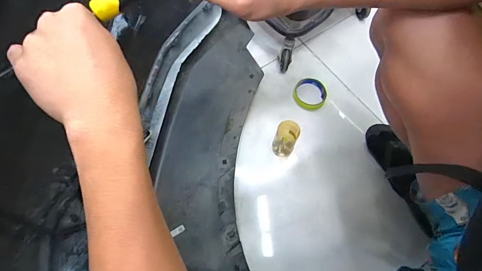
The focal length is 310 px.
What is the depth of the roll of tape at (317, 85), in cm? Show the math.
Edge pixels: (292, 94), (327, 94)
Real span ≈ 9.2 cm
Apparent span = 327 − 292 = 35 px
Distance = focal length × real span / apparent span = 310 × 9.2 / 35 = 81.5 cm
